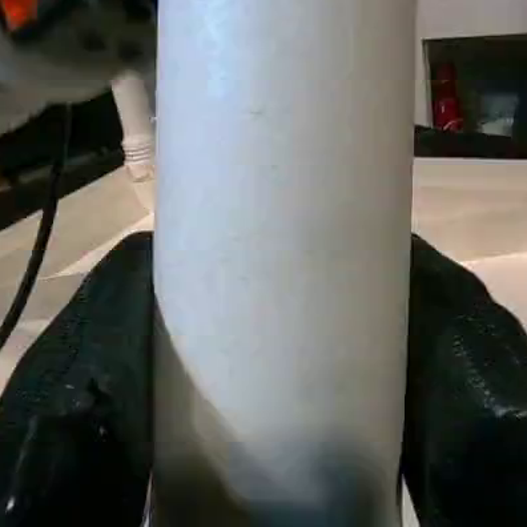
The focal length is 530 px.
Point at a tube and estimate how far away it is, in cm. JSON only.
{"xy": [286, 28], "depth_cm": 7.0}
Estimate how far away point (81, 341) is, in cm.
7.2
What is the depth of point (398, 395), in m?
0.078
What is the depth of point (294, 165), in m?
0.071
